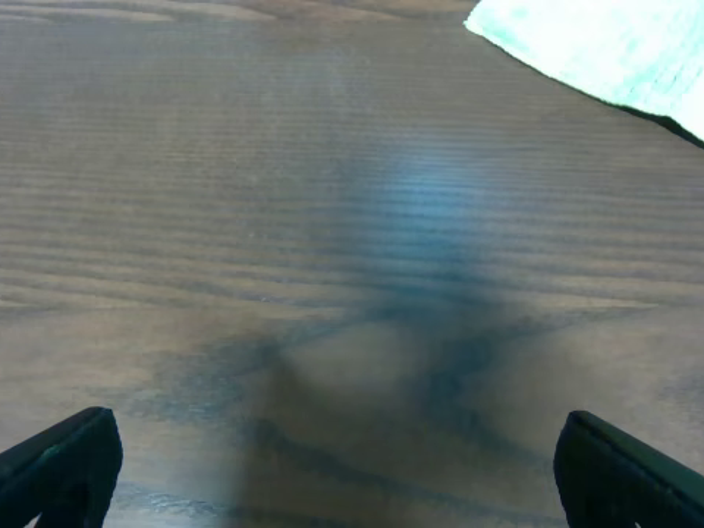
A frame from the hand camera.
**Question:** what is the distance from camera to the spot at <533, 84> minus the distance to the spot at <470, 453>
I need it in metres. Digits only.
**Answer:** 0.081

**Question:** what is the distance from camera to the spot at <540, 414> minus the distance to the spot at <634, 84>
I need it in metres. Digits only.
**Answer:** -0.073

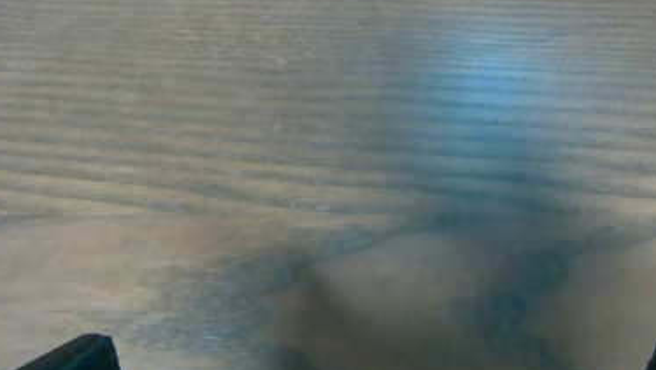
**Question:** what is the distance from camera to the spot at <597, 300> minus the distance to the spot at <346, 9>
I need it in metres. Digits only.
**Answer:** -0.057

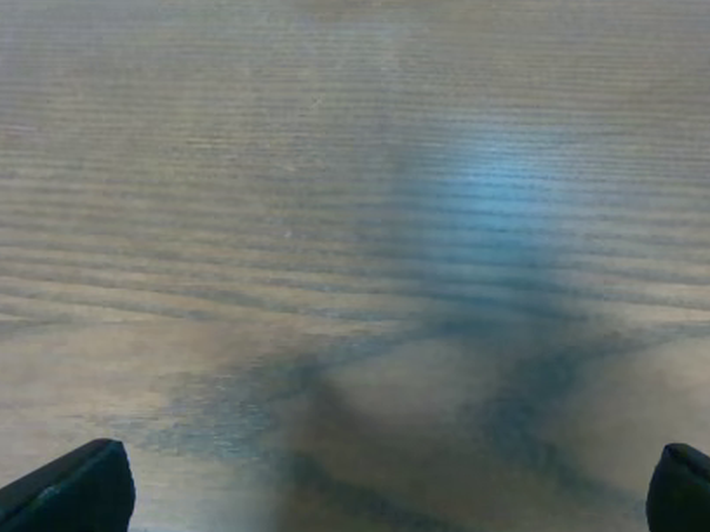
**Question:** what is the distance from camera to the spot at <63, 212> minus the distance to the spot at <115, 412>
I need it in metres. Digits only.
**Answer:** 0.037

